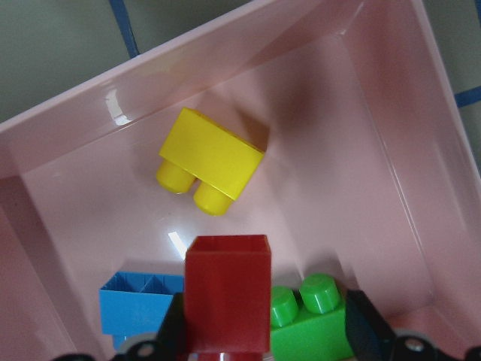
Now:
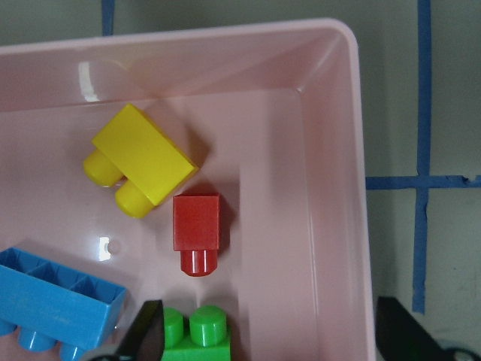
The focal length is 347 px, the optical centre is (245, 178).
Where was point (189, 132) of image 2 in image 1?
[242, 116]
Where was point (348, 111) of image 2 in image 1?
[418, 41]
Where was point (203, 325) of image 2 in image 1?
[315, 294]
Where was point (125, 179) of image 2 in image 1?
[199, 181]
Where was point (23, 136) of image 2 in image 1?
[92, 169]
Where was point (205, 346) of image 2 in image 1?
[323, 313]
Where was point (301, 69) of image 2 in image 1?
[343, 11]
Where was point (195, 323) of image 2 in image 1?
[306, 294]
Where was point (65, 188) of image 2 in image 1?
[145, 205]
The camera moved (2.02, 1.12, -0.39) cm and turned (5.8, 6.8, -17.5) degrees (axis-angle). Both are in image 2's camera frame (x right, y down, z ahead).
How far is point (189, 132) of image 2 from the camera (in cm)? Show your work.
Same point in image 1: (242, 116)
Lens distortion: small
Corrected for the turn = (242, 116) rotated by (-5.8, -6.8, 17.5) degrees = (215, 147)
Shift in x = 215 - 189 = 26 px
Pixels from centre = 215 - 245 = -30 px
Depth = (focal length * move right - pixels from centre * move ahead) / shift = (347 * 2.02 - (-30) * (-0.39)) / 26 = (700.94 - 11.7) / 26 = 689.24 / 26 = 26.5 cm
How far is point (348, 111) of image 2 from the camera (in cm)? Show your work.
Same point in image 1: (418, 41)
Lens distortion: small
Corrected for the turn = (418, 41) rotated by (-5.8, -6.8, 17.5) degrees = (391, 133)
Shift in x = 391 - 348 = 43 px
Pixels from centre = 391 - 245 = 146 px
Depth = (focal length * move right - pixels from centre * move ahead) / shift = (347 * 2.02 - 146 * (-0.39)) / 43 = (700.94 - (-56.94)) / 43 = 757.88 / 43 = 17.6 cm
